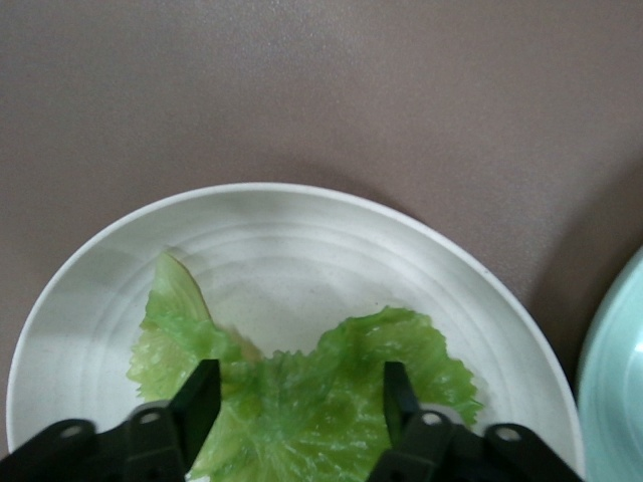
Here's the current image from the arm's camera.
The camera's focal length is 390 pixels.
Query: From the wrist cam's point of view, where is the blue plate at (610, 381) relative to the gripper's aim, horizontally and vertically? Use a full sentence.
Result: To center the blue plate on the tool axis, the gripper moves 11.7 cm right and 1.3 cm up.
